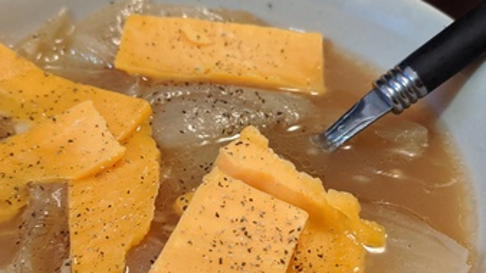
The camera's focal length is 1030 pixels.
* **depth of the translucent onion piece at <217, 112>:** 271 mm.
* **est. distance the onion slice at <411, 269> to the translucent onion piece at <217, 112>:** 69 mm.
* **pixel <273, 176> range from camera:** 237 mm.
